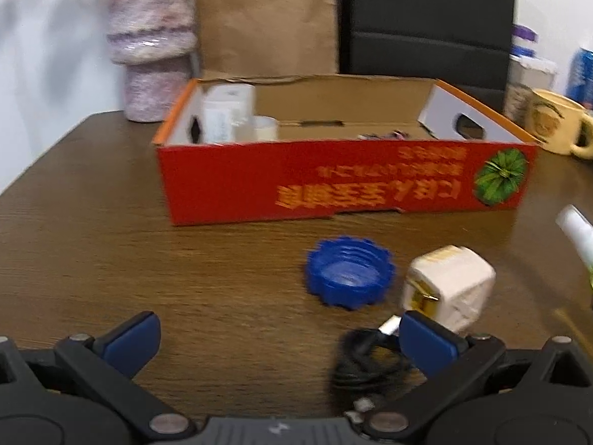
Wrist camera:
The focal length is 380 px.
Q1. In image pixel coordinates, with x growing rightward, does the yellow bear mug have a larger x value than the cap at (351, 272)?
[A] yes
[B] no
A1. A

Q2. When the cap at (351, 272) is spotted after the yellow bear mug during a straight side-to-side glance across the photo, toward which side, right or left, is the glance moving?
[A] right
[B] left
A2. B

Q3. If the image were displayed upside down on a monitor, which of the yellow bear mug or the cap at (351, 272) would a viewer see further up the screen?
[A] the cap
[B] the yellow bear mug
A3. A

